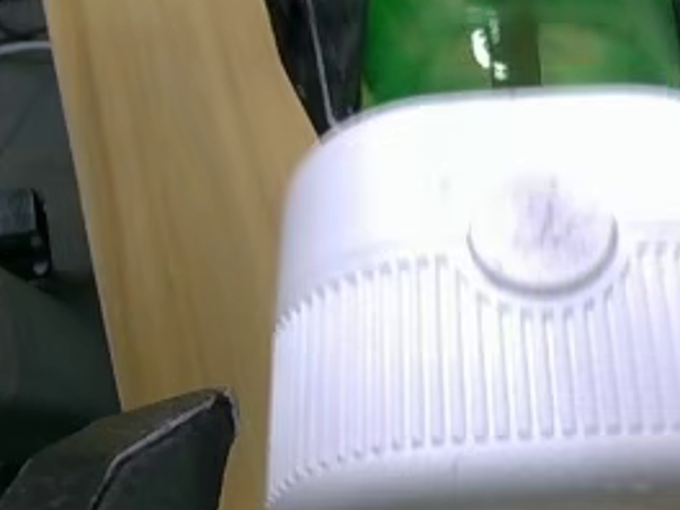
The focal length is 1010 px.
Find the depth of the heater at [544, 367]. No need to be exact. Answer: Around 8 centimetres
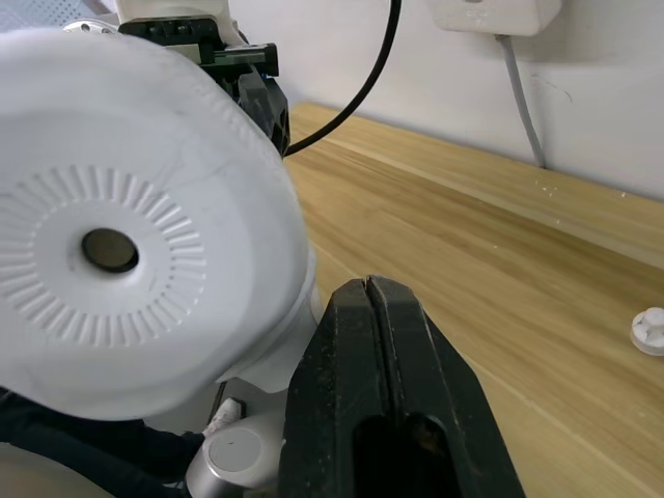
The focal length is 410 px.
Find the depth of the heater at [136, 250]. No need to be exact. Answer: Around 6 centimetres
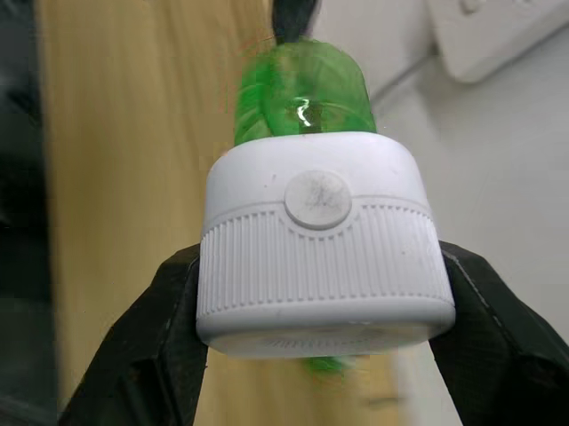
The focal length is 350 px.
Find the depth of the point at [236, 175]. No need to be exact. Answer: Around 7 centimetres
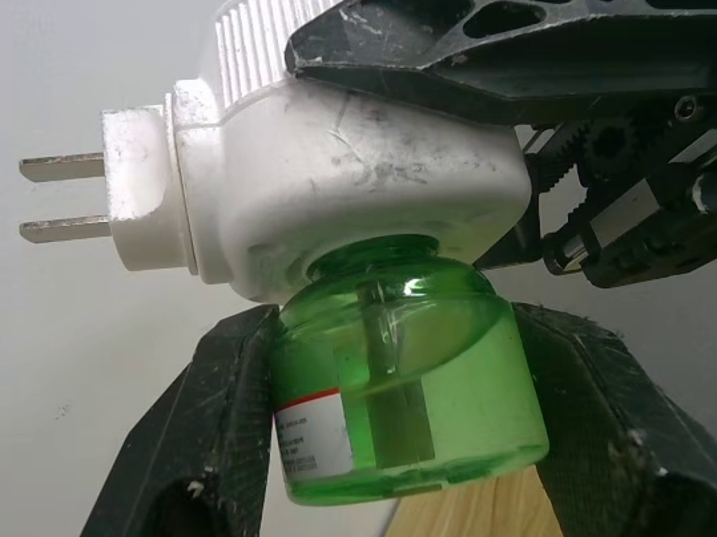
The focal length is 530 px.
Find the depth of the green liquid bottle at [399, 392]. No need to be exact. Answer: Around 7 centimetres
